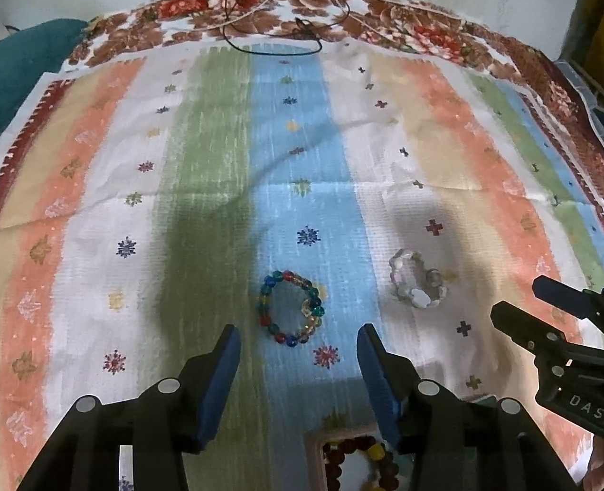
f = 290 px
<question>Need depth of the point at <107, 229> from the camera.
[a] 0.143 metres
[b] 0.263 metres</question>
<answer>[b]</answer>
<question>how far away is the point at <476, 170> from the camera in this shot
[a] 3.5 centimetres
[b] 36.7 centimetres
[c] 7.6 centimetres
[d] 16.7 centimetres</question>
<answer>[b]</answer>
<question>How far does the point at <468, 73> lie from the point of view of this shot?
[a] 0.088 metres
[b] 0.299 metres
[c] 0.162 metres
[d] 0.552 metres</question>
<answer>[d]</answer>
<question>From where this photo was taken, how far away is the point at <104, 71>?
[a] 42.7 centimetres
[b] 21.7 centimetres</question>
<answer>[a]</answer>
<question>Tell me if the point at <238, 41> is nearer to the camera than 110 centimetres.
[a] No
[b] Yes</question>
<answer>[b]</answer>
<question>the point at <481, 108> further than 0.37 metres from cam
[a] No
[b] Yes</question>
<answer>[b]</answer>
